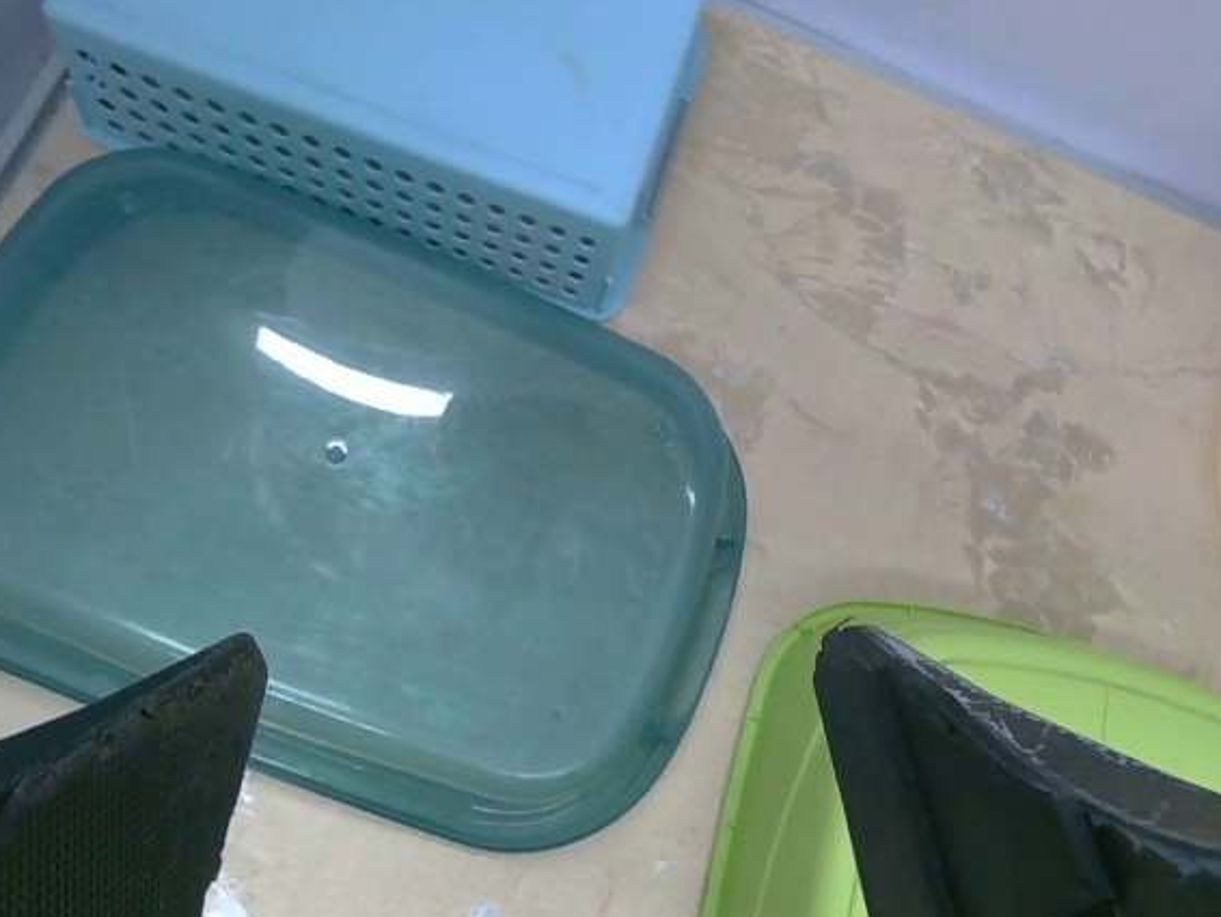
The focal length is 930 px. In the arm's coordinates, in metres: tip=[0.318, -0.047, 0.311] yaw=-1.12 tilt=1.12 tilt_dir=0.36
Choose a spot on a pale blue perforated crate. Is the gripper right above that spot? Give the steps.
Pale blue perforated crate: at (447, 93)
Where the gripper would land: (472, 710)
Offset right in the picture: about -0.024 m
Offset up in the picture: about 0.266 m
Picture right, in the arm's axes = (cos(yaw), sin(yaw)) = (cos(-1.12), sin(-1.12)) = (0.436, -0.900)
Picture up, in the arm's axes = (-sin(yaw), cos(yaw)) = (0.900, 0.436)
Move = offset right * picture right + offset up * picture up = -0.024 * (0.436, -0.900) + 0.266 * (0.900, 0.436) = (0.229, 0.138) m
Goal = tip + move = (0.318, -0.047) + (0.229, 0.138) = (0.547, 0.091) m
Distance to move = sqrt(0.229^2 + 0.138^2) = 0.267 m
Lined up (within 0.02 m)? 0.267 >= 0.02, so no
